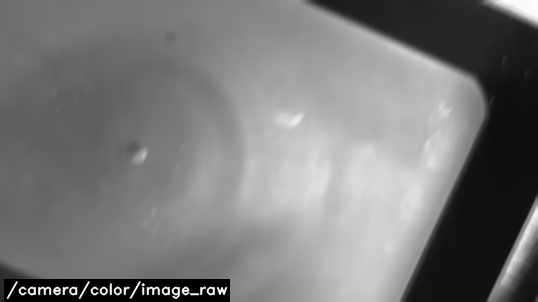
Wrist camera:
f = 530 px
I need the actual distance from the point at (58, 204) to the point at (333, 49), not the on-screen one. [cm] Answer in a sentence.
A straight line from the point at (58, 204) to the point at (333, 49) would be 13.0 cm long.
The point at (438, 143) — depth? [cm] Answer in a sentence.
The camera is separated from the point at (438, 143) by 22.9 cm.
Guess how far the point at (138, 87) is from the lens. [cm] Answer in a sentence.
From the look of it, the point at (138, 87) is 21.9 cm from the camera.
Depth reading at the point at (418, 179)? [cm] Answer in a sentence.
The estimated depth of the point at (418, 179) from the camera is 22.8 cm.
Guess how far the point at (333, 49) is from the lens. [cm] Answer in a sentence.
From the look of it, the point at (333, 49) is 22.7 cm from the camera.
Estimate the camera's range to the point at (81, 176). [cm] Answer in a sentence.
From the lens, the point at (81, 176) is about 21.5 cm away.
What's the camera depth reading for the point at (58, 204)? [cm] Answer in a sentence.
Along the camera's viewing axis, the point at (58, 204) is 21.3 cm out.
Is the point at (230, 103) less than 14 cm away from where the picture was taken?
no
